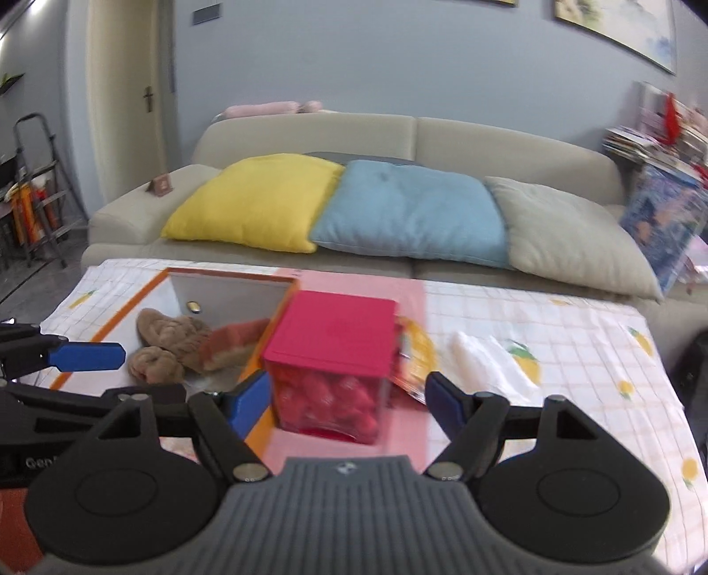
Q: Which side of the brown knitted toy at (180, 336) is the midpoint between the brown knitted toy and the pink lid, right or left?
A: Right
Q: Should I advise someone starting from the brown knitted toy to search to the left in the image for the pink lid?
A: No
